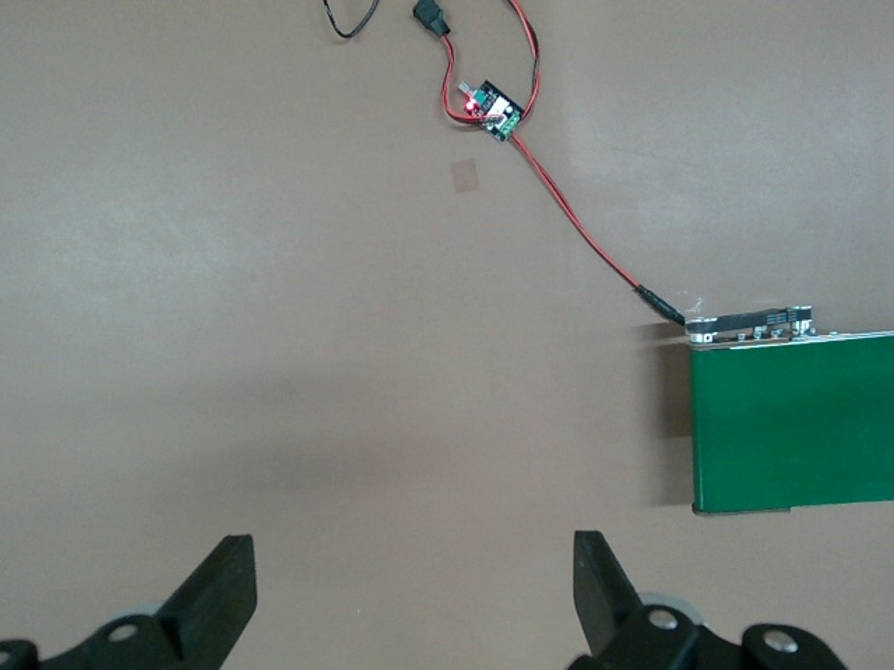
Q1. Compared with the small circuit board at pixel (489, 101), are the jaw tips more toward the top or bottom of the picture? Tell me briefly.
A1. The jaw tips are nearer the bottom of the picture than the small circuit board at pixel (489, 101).

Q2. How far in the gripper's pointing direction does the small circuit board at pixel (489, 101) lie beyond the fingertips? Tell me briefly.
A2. 36.6 centimetres from the fingertips.

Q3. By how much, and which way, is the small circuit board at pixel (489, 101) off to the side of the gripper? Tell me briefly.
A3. Close to 4.6 centimetres right.

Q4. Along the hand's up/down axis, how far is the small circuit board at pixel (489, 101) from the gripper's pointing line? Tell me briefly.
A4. 25.7 centimetres up in the tool frame.

